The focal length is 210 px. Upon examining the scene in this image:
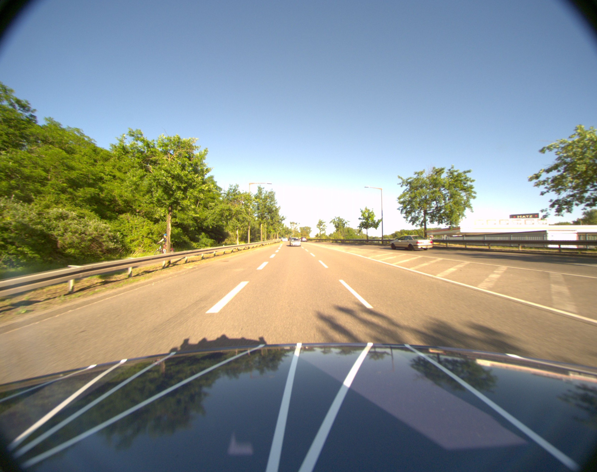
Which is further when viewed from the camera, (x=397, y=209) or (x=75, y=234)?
(x=397, y=209)

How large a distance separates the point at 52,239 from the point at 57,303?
7.91m

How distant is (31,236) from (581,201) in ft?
93.7

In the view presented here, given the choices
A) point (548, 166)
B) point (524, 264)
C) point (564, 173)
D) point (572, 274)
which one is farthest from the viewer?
point (548, 166)

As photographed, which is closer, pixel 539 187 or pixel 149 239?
pixel 539 187

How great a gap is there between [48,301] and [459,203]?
27422 mm

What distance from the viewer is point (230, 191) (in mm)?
21336

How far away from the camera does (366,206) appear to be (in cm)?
3668

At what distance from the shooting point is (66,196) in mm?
12945

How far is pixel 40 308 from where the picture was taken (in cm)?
488

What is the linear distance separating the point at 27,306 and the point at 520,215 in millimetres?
50426

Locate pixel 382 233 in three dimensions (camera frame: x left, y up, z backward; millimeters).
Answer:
(-12285, 731, -31067)

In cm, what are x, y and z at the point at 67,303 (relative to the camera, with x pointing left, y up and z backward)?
(575, -161, -519)

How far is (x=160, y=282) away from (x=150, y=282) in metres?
0.35

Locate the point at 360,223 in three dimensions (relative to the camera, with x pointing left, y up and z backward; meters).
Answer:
(-10.96, 2.60, -38.02)

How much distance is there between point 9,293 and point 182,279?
480 cm

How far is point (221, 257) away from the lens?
16262 millimetres

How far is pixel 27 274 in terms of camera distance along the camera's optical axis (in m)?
8.81

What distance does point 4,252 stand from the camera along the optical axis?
914 cm

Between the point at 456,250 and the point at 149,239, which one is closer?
the point at 456,250

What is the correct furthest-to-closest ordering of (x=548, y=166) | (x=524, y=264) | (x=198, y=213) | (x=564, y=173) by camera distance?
1. (x=198, y=213)
2. (x=548, y=166)
3. (x=564, y=173)
4. (x=524, y=264)

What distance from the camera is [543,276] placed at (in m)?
7.24

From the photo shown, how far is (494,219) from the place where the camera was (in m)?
29.7
